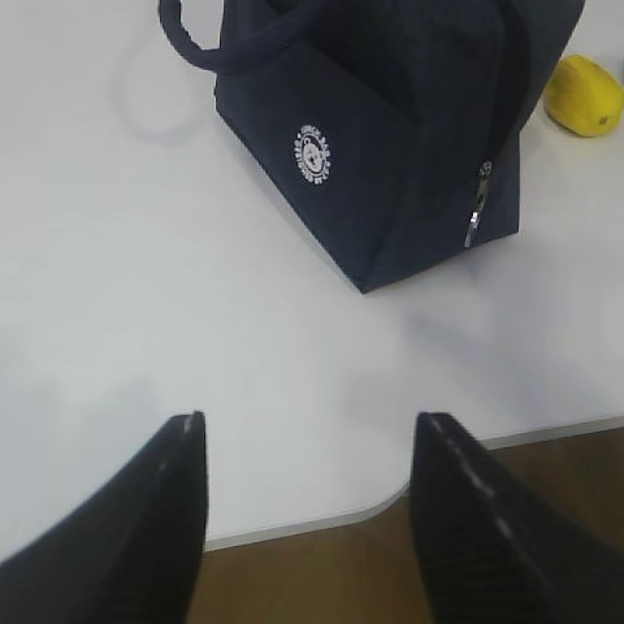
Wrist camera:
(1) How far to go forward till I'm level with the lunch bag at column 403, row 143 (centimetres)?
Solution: 17.0 centimetres.
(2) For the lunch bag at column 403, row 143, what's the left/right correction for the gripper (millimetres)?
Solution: 39 millimetres to the right, more or less.
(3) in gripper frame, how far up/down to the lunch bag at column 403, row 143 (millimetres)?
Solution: It's 38 millimetres up.
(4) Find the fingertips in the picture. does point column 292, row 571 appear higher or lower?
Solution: In the picture, point column 292, row 571 appears lower than the fingertips.
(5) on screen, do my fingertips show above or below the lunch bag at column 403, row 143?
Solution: In the image, the fingertips are below the lunch bag at column 403, row 143.
